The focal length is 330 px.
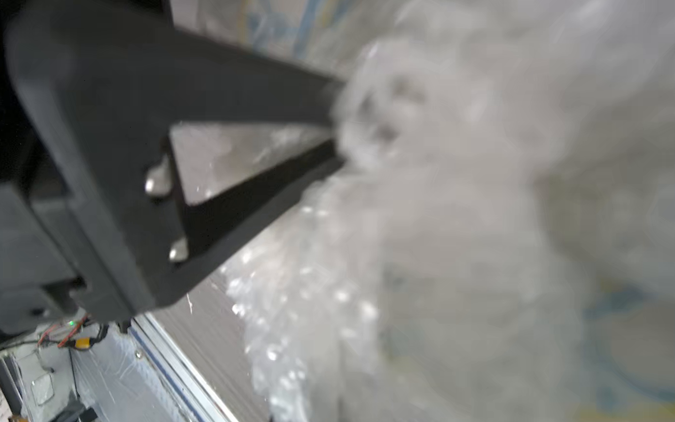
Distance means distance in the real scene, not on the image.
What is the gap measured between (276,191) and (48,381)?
2.766 feet

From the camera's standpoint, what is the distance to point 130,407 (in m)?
0.499

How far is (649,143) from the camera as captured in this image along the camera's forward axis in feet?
0.238

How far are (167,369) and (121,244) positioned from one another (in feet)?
1.243

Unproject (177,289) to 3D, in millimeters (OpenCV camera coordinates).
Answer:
(-39, 17, 79)

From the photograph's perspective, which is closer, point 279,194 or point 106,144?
point 106,144

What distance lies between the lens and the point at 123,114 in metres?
0.049

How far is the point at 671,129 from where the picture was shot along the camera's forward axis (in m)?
0.070

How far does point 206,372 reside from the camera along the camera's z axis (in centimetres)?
31.5

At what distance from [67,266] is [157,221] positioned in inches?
0.73

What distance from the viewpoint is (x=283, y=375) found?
7.8cm

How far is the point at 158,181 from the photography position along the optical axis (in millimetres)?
60

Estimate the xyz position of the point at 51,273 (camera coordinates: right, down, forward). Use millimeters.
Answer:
(-56, 11, 62)

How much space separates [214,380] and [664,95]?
344 millimetres

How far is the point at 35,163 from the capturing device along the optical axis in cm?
5.4

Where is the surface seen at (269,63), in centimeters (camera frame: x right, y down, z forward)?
(-1.5, -3.0, 6.8)

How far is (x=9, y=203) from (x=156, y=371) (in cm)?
41.2

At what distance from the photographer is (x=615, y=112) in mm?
73

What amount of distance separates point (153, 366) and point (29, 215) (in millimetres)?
411
